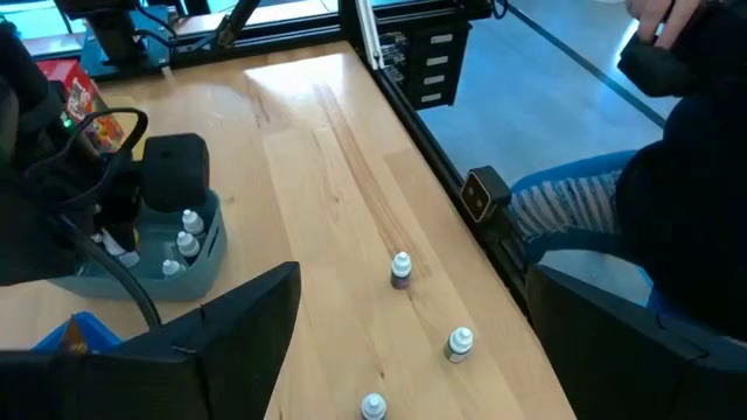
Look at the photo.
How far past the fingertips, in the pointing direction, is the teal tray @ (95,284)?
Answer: Roughly 18.4 cm ahead of the tips.
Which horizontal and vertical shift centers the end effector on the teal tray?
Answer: Move 25.3 cm to the left and 11.1 cm down to align with the teal tray.
